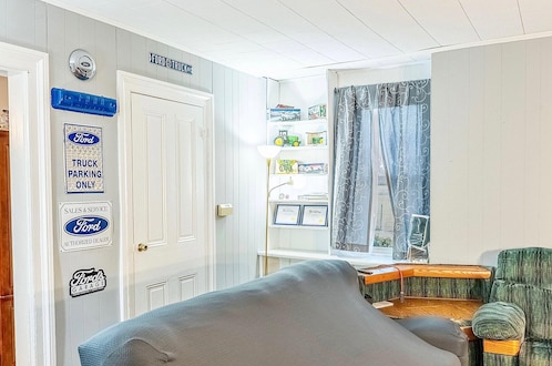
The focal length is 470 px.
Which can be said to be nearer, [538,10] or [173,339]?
[173,339]

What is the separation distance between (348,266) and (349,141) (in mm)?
2166

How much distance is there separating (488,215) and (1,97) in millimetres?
4102

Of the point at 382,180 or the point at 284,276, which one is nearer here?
the point at 284,276

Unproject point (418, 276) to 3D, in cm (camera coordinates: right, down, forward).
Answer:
(106, 70, 355)

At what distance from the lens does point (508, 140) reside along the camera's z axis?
3.65 metres

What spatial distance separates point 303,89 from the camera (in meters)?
4.81

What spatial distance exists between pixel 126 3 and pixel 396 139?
248 centimetres

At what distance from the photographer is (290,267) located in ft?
6.95

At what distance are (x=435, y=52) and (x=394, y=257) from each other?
1753mm

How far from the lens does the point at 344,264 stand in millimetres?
2373

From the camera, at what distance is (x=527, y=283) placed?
322 cm

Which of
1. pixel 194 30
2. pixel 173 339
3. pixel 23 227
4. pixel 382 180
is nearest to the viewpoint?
pixel 173 339

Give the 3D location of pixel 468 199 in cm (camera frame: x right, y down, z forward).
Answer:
(151, 13, 376)

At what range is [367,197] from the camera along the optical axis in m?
4.32

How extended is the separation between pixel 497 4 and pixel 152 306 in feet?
10.0

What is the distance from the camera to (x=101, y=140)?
3.10 meters

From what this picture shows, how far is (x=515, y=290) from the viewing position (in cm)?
318

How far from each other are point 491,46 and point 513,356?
2274mm

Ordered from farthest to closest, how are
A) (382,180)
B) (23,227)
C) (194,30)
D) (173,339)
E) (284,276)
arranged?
(382,180), (194,30), (23,227), (284,276), (173,339)

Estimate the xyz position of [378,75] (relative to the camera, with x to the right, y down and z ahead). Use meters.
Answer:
(0.94, -0.98, 4.40)

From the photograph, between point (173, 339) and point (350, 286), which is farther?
point (350, 286)

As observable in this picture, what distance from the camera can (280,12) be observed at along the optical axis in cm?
301
